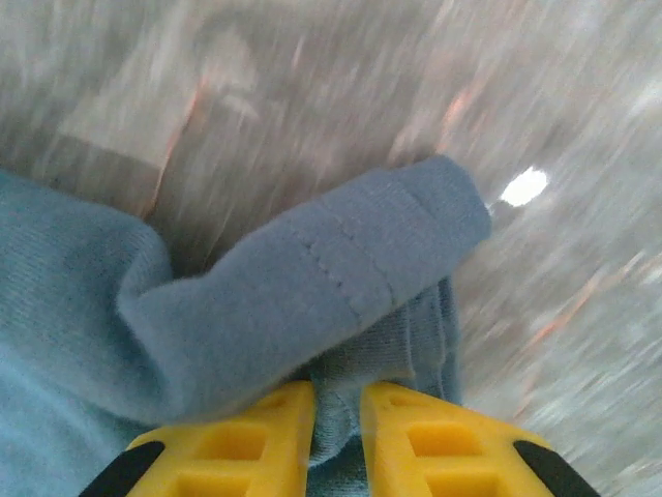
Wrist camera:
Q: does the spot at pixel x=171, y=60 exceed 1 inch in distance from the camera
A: yes
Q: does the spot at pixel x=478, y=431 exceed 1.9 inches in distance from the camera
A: yes
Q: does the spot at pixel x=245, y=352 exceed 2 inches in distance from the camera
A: yes
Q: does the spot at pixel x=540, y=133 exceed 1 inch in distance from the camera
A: yes
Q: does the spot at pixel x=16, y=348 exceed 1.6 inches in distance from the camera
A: yes
